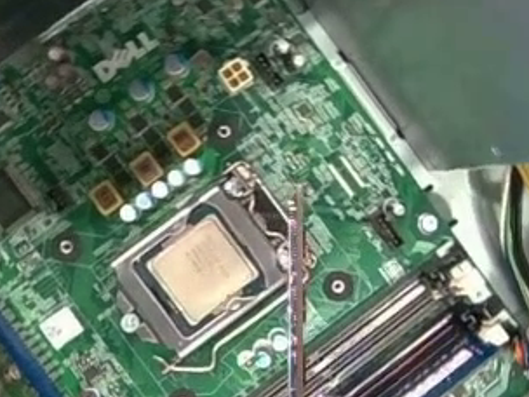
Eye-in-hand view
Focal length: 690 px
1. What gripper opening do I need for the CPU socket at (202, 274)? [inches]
~2.6 inches
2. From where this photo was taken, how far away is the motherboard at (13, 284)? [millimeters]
~263 millimeters
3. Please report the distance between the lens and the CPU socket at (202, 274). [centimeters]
~26.1 centimeters
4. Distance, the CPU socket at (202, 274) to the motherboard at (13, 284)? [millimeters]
~73 millimeters
